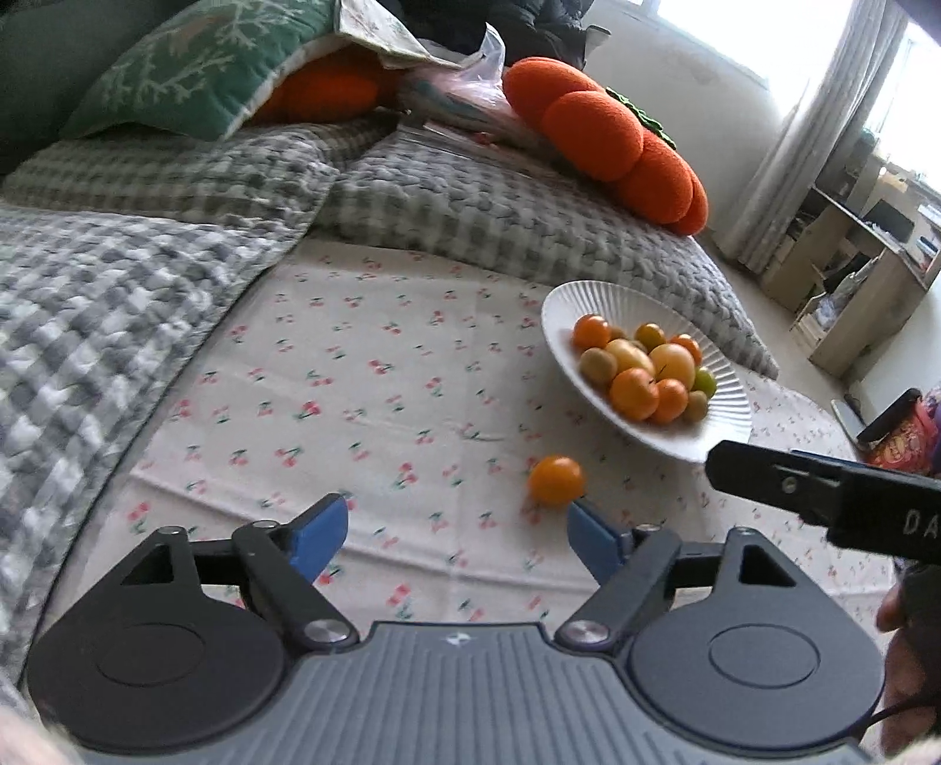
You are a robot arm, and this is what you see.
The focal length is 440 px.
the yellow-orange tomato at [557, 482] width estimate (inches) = 1.4
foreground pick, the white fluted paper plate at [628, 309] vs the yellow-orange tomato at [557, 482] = yellow-orange tomato
